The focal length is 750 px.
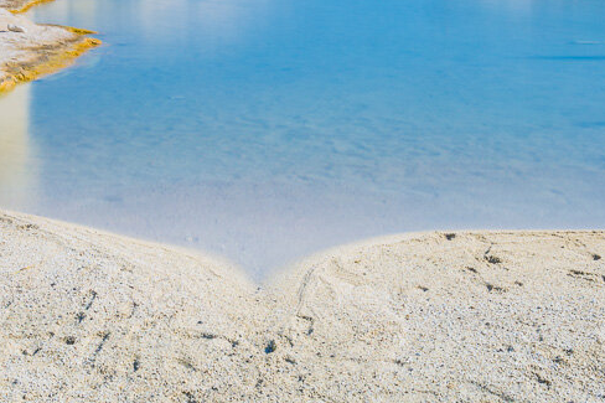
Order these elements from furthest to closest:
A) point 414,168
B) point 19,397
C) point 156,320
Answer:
point 414,168
point 156,320
point 19,397

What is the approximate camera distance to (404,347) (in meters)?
3.18

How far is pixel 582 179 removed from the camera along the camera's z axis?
574cm

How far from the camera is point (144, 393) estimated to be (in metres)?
2.81

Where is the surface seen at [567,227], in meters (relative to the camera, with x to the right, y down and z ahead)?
(1.63, 0.14, 4.79)

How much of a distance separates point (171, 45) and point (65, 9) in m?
5.74

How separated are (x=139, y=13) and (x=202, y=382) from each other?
14.9 meters

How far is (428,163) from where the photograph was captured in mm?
6114

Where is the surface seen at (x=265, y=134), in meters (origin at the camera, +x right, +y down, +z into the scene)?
(-0.35, -0.64, 6.95)

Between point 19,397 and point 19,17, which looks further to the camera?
point 19,17

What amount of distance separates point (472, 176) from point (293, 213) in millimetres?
1598

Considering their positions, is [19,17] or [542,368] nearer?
[542,368]

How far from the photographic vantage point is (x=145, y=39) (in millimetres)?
12764

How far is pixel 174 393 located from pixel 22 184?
3.19m

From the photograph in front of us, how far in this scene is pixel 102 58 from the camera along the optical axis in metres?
10.6

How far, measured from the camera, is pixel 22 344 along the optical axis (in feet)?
10.0

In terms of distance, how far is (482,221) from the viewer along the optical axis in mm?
4883

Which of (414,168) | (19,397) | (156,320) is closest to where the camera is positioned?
(19,397)

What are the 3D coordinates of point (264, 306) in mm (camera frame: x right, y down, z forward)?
(-185, 474, 3606)

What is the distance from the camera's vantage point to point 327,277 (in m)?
3.93

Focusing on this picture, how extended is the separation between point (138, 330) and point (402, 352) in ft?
3.61

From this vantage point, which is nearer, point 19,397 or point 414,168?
point 19,397

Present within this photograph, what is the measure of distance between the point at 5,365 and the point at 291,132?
447cm
